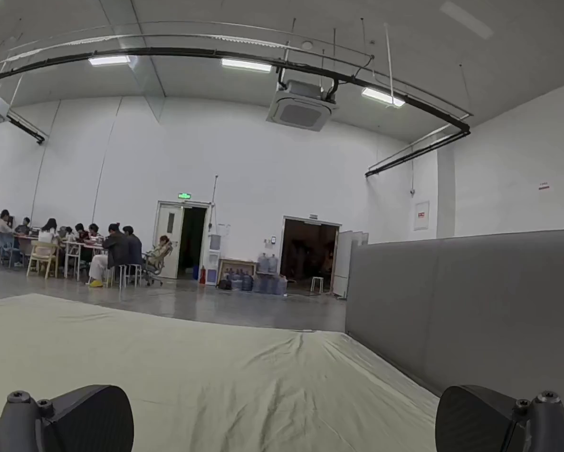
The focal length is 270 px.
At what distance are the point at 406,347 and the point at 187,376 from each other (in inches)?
29.99

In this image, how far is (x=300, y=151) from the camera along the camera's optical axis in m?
7.799

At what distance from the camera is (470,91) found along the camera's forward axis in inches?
198.42

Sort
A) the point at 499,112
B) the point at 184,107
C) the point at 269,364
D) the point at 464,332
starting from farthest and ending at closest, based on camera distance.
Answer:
the point at 184,107
the point at 499,112
the point at 269,364
the point at 464,332

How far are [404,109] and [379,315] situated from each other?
739.8cm

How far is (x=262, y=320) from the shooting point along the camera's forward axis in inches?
147.94

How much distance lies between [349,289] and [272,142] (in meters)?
6.841

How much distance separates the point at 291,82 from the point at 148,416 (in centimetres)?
436.3

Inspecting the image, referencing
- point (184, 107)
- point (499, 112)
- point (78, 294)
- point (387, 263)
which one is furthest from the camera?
point (184, 107)

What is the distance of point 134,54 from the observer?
3253 mm

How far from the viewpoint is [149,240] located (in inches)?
265.33

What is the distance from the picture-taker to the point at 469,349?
564 millimetres

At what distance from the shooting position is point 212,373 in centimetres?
74.1

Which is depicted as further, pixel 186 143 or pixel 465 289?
pixel 186 143

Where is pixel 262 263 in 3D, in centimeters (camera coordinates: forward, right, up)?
(684.7, -50.1, -95.0)

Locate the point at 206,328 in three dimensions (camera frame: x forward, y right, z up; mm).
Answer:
(1240, -379, -503)

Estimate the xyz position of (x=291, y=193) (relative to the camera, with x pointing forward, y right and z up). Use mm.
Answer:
(7624, 268, 913)

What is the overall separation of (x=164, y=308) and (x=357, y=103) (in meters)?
6.851

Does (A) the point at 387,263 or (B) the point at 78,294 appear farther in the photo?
(B) the point at 78,294

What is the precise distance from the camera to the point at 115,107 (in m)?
6.874

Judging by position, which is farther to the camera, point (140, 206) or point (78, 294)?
point (140, 206)

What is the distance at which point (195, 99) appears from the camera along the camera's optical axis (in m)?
7.351

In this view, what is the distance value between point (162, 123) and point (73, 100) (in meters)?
3.624
